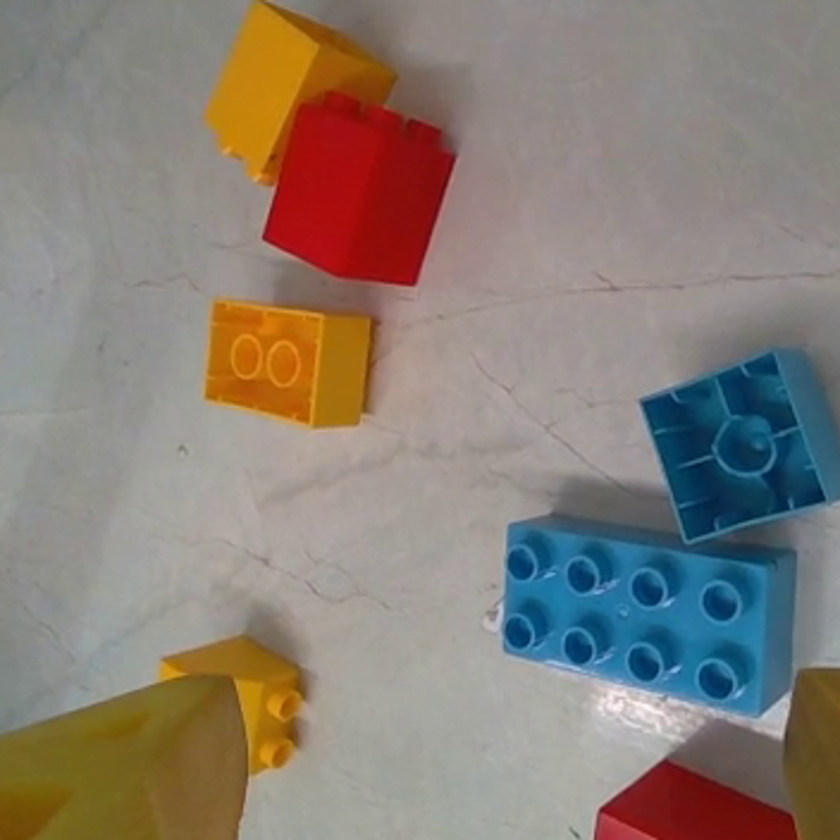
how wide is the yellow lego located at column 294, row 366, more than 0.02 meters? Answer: yes
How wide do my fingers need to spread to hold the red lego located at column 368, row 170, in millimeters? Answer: 42 millimeters
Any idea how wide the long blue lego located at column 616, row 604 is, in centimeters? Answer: 3.3 centimeters
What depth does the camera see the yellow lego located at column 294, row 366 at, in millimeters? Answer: 263 millimeters
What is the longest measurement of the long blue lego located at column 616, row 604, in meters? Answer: 0.066 meters
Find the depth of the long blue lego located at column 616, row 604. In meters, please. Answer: 0.207 meters
